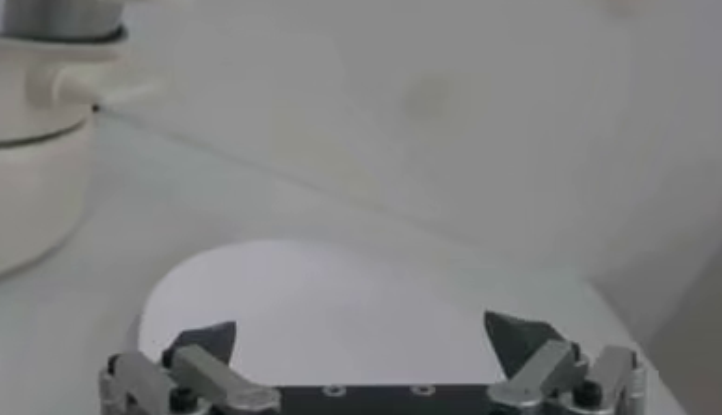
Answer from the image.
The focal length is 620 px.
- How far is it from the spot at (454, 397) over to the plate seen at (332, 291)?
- around 30.8 cm
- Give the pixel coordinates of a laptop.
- I can't spot any laptop.
